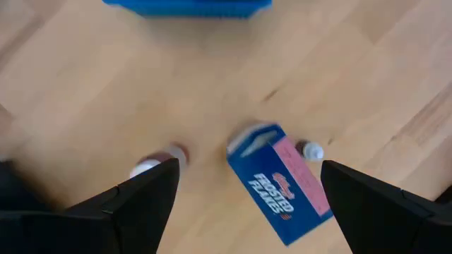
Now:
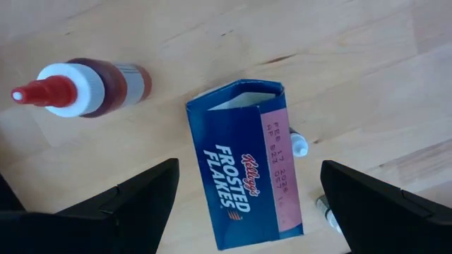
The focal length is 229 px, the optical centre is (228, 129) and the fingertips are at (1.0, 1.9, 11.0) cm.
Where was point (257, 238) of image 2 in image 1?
[308, 226]
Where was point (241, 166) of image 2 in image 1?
[275, 182]
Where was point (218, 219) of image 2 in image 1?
[276, 223]
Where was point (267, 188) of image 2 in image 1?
[298, 190]
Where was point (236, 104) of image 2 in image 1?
[255, 146]
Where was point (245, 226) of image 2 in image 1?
[296, 221]
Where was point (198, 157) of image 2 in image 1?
[246, 187]
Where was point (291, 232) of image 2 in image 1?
[328, 213]
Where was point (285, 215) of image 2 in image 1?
[318, 203]
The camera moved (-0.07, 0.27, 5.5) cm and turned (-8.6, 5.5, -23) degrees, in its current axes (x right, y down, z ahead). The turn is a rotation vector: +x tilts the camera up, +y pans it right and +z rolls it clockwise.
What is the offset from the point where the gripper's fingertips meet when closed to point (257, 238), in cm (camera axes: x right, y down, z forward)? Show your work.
In image 1: (308, 226)
Lens distortion: small
Without the rotation = (308, 226) rotated by (8.6, -5.5, 23) degrees = (247, 204)
Disparity in y = 204 - 238 = -34 px
Pixels from centre = 204 - 129 = 75 px
Depth = (focal length * move down - pixels from centre * move ahead) / disparity = (229 * 0.27 - 75 * 5.5) / (-34) = (61.83 - 412.5) / (-34) = -350.67 / (-34) = 10.3 cm
Right of the camera = (x - centre x) * depth / focal length = (257 - 228) * 10.3 / 229 = 1.3 cm
Down from the camera = (y - centre y) * depth / focal length = (238 - 129) * 10.3 / 229 = 4.9 cm
Offset = (right, down, depth) - fingertips = (1.3, 4.9, 10.3) - (1.0, 1.9, 11.0) = (0.3, 3.0, -0.7) cm
If I closed now, would that point be between the fingertips? no
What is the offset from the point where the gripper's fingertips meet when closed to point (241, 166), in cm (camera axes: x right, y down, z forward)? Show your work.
In image 1: (275, 182)
Lens distortion: small, but the shift is too small to rely on once the turn is undone
Estimated depth ~ 9.5 cm
Right of the camera = (x - centre x) * depth / focal length = (241 - 228) * 9.5 / 229 = 0.5 cm
Down from the camera = (y - centre y) * depth / focal length = (166 - 129) * 9.5 / 229 = 1.5 cm
Offset = (right, down, depth) - fingertips = (0.5, 1.5, 9.5) - (1.0, 1.9, 11.0) = (-0.5, -0.4, -1.5) cm
If I closed now, would that point be between the fingertips? yes
